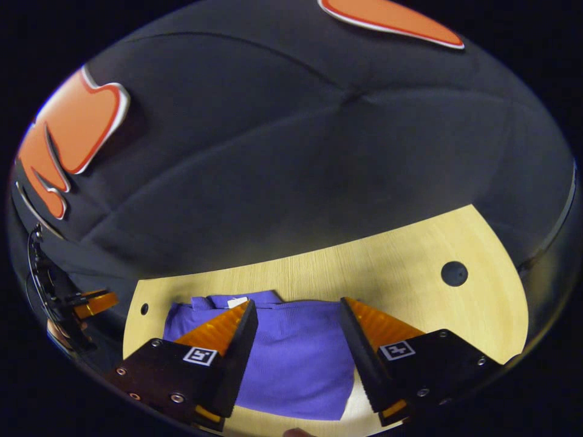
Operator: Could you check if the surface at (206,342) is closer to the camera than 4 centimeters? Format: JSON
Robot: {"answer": false}
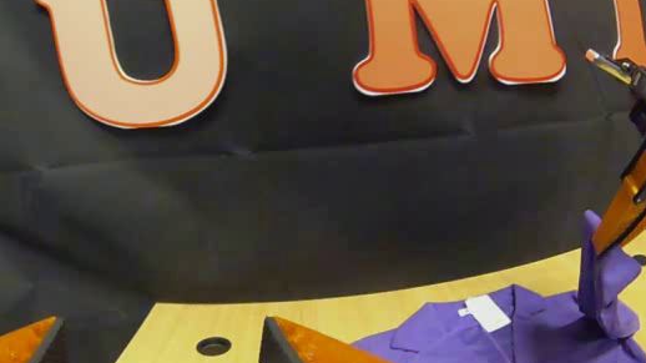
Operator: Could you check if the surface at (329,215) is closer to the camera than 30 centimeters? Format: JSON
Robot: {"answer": false}
